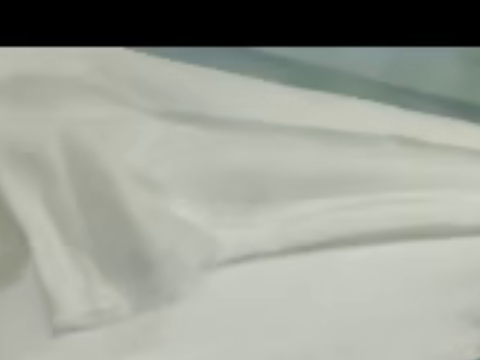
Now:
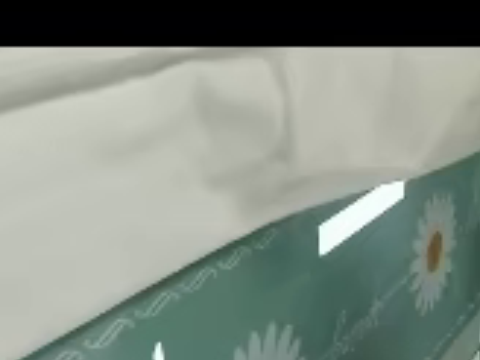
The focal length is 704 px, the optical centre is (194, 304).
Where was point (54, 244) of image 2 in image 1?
[346, 351]
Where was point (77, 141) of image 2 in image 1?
[383, 279]
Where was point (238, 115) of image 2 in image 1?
[471, 288]
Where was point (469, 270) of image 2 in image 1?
out of view
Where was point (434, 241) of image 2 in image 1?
out of view
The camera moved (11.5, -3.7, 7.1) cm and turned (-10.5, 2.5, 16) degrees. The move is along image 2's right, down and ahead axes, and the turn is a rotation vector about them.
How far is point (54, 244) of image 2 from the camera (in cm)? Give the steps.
Match in image 1: (346, 351)
Lens distortion: small
With the camera's turn undone = (346, 351) rotated by (10.5, -2.5, -16) degrees = (305, 184)
Shift in x = 305 - 54 = 251 px
Pixels from centre = 305 - 194 = 111 px
Depth = (focal length × move right - pixels from centre × move ahead) / shift = (704 × 11.5 - 111 × 7.1) / 251 = (8096 - 788.1) / 251 = 7307.9 / 251 = 29.1 cm
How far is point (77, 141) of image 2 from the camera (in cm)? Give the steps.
Match in image 1: (383, 279)
Lens distortion: small
With the camera's turn undone = (383, 279) rotated by (10.5, -2.5, -16) degrees = (323, 102)
Shift in x = 323 - 77 = 246 px
Pixels from centre = 323 - 194 = 129 px
Depth = (focal length × move right - pixels from centre × move ahead) / shift = (704 × 11.5 - 129 × 7.1) / 246 = (8096 - 915.9) / 246 = 7180.1 / 246 = 29.2 cm
